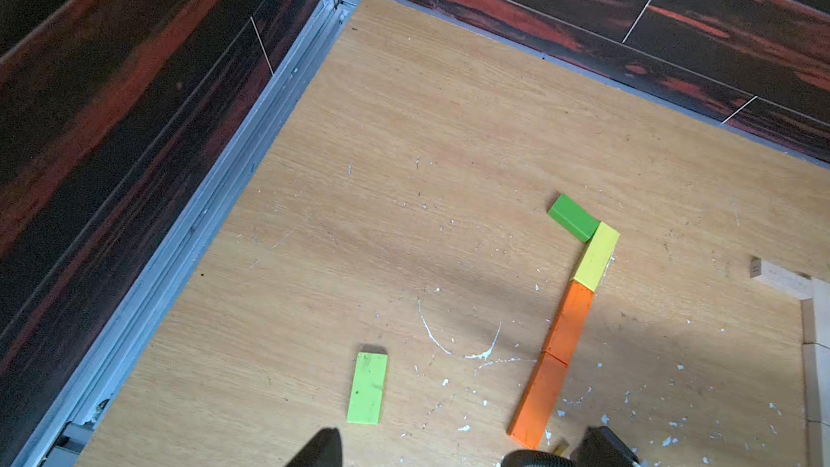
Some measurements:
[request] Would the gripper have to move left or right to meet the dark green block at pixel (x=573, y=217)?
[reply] From what I can see, right.
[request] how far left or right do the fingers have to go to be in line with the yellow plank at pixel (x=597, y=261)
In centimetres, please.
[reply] That's 18.0 centimetres right.
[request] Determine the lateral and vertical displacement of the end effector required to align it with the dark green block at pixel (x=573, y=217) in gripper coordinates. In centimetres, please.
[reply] You'd move 15.5 centimetres right and 4.6 centimetres down.
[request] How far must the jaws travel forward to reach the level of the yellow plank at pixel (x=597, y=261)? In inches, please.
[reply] Approximately 11.4 inches.
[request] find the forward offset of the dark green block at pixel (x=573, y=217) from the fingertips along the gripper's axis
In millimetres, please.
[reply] Close to 325 millimetres.
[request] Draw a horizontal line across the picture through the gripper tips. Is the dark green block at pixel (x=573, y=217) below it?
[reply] No.
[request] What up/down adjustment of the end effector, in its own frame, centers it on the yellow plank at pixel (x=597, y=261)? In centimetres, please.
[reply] You'd move 8.8 centimetres down.
